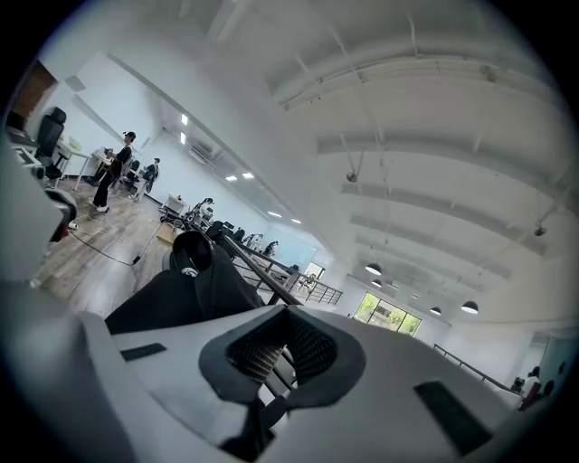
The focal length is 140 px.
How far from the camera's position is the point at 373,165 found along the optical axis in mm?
2344

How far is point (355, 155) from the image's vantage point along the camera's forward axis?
2.311 m

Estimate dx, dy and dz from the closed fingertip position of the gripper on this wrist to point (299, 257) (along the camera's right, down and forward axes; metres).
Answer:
(0.500, 0.883, 5.997)

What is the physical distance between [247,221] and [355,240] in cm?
551.1

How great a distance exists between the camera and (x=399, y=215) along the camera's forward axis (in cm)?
311.9

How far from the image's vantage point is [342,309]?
594.5 cm

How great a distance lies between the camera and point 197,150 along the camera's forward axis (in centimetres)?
483.7

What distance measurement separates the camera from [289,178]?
108.24 inches

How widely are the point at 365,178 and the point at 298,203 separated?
172.4 cm

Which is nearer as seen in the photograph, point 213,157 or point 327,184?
point 327,184

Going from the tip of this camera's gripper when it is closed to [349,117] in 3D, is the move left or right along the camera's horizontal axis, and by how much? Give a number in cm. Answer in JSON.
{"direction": "right", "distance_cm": 98.0}

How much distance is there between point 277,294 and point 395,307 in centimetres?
704.9

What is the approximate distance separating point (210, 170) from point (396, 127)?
7128 millimetres

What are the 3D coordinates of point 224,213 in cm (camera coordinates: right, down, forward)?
(-338.7, -119.9, 681.9)

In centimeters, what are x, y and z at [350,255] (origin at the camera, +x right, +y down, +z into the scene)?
(301.1, 92.7, 634.4)

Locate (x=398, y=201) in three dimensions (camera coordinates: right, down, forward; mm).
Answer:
(2509, -811, 2605)

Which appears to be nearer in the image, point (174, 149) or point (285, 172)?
point (285, 172)

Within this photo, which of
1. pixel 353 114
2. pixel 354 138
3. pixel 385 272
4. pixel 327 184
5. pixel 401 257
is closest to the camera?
pixel 353 114

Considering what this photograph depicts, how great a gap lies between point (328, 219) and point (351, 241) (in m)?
2.517

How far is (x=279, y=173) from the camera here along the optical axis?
8.340 feet

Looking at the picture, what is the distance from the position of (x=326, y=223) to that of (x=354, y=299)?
4330mm

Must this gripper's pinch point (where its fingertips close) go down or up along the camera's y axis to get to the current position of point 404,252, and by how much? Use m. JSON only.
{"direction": "down", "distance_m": 0.536}

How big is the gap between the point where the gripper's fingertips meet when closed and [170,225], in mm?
2215

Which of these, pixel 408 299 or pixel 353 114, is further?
pixel 408 299

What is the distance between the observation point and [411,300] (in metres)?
4.180

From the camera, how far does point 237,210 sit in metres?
6.999

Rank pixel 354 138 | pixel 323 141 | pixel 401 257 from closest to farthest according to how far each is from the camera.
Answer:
pixel 354 138, pixel 323 141, pixel 401 257
